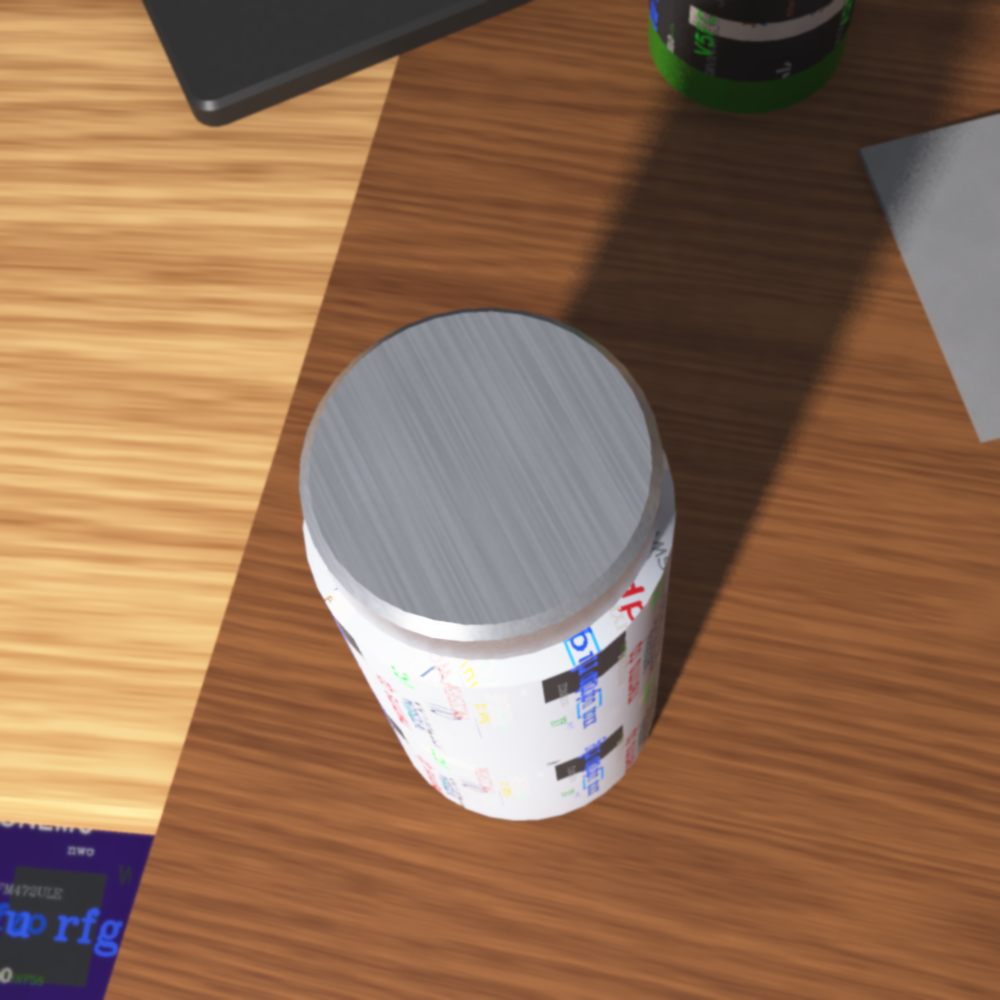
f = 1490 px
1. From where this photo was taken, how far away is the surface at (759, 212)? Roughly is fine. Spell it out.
Four hundred thirty-six millimetres
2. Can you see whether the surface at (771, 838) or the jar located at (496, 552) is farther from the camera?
The surface at (771, 838)
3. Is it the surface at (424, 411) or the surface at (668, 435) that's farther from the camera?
The surface at (668, 435)
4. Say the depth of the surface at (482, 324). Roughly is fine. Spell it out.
Two hundred sixty-two millimetres
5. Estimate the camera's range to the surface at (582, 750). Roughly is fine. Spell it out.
Three hundred fifteen millimetres
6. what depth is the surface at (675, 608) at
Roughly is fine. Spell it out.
Three hundred ninety millimetres
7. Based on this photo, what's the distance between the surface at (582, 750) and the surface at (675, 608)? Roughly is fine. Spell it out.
Eighty-four millimetres
